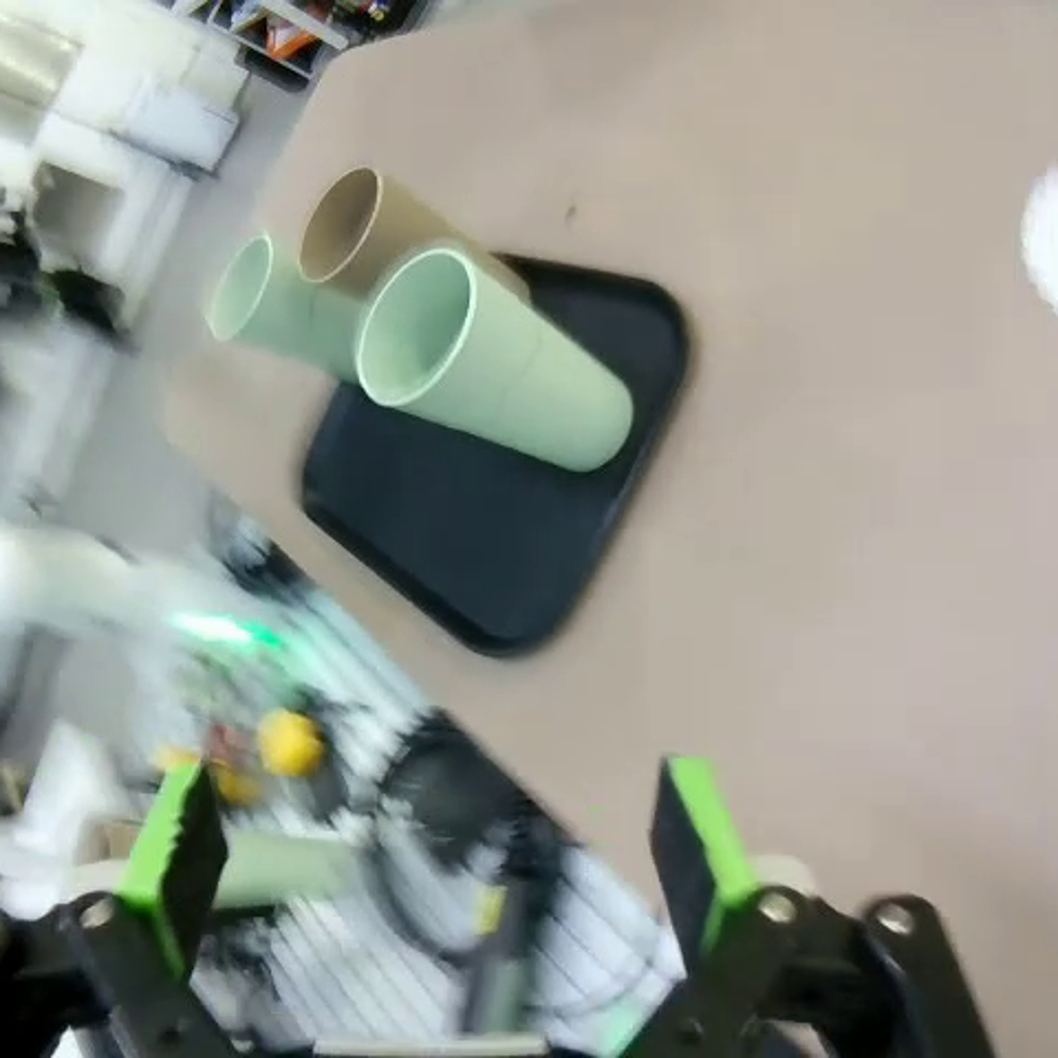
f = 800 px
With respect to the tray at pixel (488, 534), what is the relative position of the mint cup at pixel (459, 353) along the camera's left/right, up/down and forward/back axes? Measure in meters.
0.028 m to the left, 0.081 m up, 0.175 m back.
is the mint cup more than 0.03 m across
Yes.
